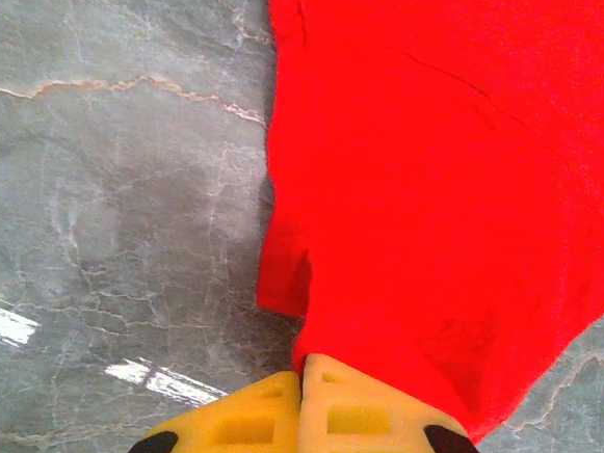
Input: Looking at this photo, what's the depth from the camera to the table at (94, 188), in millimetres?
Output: Close to 130 millimetres.
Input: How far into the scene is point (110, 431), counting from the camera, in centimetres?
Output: 13.7 centimetres from the camera.
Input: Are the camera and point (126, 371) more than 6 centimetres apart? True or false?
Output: true
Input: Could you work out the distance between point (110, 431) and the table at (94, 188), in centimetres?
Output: It comes to 8.3 centimetres.
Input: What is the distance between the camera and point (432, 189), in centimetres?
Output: That's 16.5 centimetres.
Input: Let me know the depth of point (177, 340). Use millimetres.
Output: I'd say 142 millimetres.
